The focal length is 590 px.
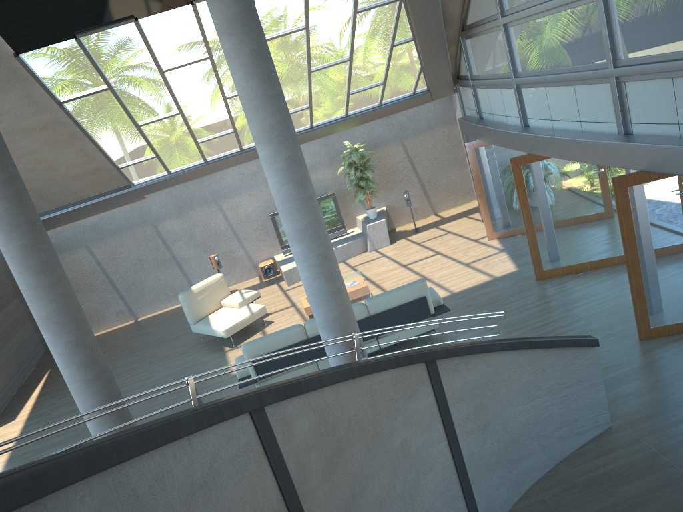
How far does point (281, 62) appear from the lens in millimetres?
9659

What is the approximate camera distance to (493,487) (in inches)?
191

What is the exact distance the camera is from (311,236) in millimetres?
5349

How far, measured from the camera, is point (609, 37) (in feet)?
20.8

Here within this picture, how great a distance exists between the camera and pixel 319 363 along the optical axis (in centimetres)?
801

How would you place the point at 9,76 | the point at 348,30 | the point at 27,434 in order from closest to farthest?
the point at 27,434, the point at 9,76, the point at 348,30

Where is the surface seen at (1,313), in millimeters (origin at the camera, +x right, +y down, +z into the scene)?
(-6952, 1178, 12076)

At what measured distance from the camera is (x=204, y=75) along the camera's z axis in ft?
30.3

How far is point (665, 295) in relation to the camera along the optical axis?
661 centimetres

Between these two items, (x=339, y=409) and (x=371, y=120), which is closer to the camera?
(x=339, y=409)

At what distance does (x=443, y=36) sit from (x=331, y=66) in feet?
6.94

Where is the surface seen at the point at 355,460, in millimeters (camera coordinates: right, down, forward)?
(85, 1206, 3489)

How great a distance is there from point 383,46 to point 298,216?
612 cm

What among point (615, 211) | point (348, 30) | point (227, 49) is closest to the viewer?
point (227, 49)

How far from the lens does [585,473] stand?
517cm

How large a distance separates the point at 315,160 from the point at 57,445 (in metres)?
7.91

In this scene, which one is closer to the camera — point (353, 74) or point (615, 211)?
point (615, 211)

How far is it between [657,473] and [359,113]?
361 inches

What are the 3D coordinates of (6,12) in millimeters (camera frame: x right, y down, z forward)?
(-3800, -2764, 6706)

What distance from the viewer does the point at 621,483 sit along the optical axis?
4.94 m

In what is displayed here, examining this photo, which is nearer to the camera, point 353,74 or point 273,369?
point 273,369

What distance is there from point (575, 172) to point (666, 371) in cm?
339

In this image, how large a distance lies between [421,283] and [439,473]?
3909mm
